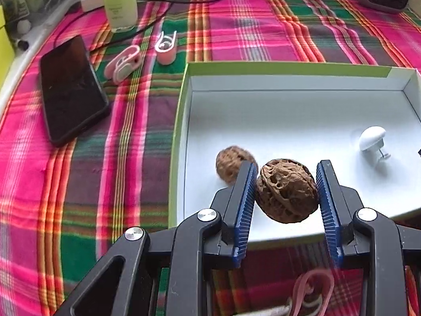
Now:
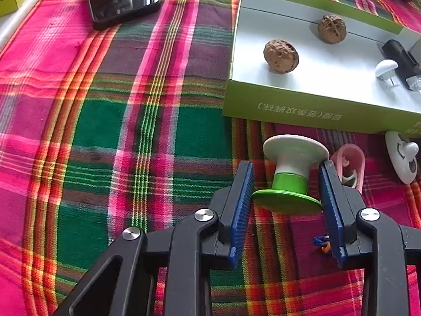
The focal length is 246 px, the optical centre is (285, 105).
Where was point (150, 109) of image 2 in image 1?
hidden
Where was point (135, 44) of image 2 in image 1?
[91, 165]
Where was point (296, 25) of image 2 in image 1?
[260, 101]
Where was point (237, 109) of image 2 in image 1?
hidden
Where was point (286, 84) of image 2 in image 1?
hidden
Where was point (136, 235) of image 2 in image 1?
on the gripper
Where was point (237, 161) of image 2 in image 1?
hidden
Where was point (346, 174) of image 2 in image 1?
[317, 297]
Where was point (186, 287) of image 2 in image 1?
on the gripper
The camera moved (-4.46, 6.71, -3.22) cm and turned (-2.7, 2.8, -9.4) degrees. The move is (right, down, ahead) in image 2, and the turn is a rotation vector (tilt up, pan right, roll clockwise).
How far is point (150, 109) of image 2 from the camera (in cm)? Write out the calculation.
In image 1: hidden, so can't triangulate
Estimated depth ~ 15.0 cm
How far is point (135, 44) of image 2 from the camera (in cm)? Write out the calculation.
In image 1: (91, 165)
Lens distortion: too large to triangulate
Estimated depth ~ 17.8 cm
